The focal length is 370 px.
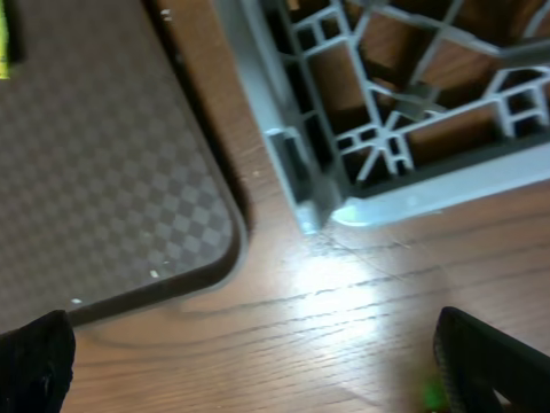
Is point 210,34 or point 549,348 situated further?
point 549,348

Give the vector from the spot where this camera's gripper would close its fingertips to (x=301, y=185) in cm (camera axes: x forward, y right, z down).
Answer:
(6.6, 1.9, -4.4)

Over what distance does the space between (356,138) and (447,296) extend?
12.6 cm

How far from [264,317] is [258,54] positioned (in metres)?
0.208

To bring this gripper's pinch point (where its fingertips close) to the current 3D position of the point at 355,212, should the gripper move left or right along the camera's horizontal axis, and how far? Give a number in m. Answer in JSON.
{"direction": "right", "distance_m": 0.054}

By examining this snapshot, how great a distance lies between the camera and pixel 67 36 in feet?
0.825

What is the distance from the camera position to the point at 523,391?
0.230ft

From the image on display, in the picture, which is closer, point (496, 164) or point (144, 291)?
point (496, 164)

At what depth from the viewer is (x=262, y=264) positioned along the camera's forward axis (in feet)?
0.906

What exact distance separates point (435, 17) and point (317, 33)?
6.4 centimetres

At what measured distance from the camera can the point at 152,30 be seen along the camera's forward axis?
0.773 feet

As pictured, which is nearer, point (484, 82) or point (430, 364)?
point (484, 82)

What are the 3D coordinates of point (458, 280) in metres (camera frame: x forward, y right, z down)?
(0.252, 0.120, 0.048)

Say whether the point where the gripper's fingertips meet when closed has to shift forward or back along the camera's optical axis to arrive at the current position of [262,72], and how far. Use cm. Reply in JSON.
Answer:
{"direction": "forward", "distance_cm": 4.5}

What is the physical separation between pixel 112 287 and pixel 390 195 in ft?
0.780

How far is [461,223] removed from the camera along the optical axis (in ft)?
0.790

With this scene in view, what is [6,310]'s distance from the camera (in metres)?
0.346

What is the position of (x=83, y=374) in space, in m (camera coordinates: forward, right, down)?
(0.354, -0.191, 0.167)

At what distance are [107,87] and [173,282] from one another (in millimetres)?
156

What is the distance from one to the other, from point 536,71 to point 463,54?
0.035 metres

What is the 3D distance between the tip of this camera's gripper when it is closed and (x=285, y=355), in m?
0.219

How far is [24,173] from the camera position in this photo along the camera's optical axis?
29.3 cm

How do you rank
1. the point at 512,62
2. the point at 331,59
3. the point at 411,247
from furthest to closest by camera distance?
the point at 411,247 > the point at 331,59 > the point at 512,62

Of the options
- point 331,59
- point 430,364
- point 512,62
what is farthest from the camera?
point 430,364

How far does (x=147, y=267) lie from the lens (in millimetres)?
296

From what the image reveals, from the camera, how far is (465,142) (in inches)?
8.80

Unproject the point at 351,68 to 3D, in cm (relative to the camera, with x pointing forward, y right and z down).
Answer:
(22.2, 4.4, -8.1)
